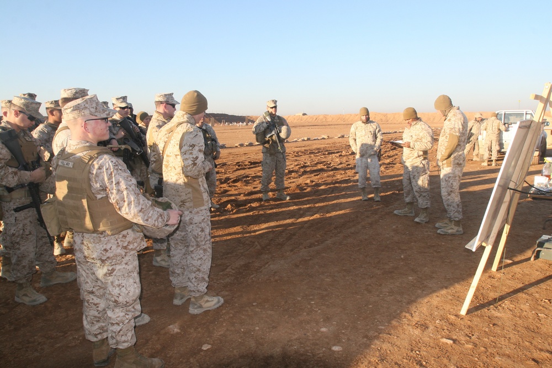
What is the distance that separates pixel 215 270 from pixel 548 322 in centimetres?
378

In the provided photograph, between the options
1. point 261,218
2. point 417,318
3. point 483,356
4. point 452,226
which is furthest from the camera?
point 261,218

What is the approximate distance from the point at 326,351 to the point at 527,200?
7078 mm

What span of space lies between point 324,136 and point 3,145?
27.9 meters

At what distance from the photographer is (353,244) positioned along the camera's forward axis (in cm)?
607

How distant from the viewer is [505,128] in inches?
547

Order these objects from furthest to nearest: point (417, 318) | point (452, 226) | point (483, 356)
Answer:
1. point (452, 226)
2. point (417, 318)
3. point (483, 356)

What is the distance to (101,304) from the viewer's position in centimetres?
305

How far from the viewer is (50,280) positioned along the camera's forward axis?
489 centimetres

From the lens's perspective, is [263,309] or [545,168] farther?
[545,168]

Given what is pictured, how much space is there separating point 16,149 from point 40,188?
0.72 metres

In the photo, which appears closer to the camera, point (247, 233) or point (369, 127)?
point (247, 233)

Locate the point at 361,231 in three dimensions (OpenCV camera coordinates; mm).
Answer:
(1487, 828, 6691)

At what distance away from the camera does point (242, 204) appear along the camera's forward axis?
8617 mm

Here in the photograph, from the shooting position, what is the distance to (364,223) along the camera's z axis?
7133 mm

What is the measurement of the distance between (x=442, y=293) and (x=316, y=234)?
263cm

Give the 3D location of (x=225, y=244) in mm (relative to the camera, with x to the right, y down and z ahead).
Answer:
(-822, 988, 6242)

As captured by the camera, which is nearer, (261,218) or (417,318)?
(417,318)

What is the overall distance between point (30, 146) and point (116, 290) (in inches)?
101

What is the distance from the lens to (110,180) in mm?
2699

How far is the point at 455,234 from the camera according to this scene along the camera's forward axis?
634cm

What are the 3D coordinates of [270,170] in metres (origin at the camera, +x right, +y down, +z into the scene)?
(-0.14, -0.32, 9.01)

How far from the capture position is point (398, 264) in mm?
5219
